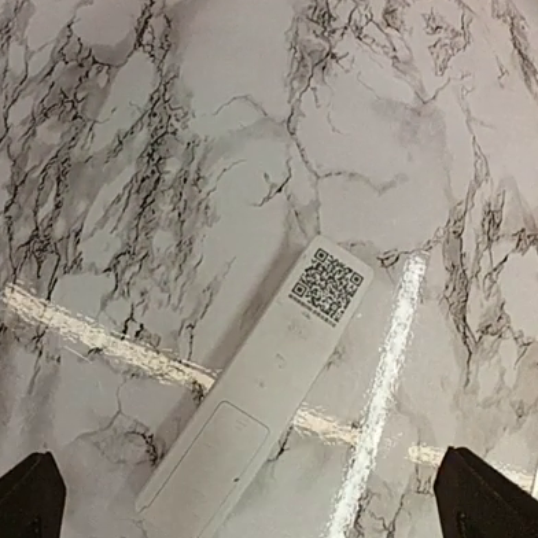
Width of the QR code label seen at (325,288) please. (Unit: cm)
2.6 cm

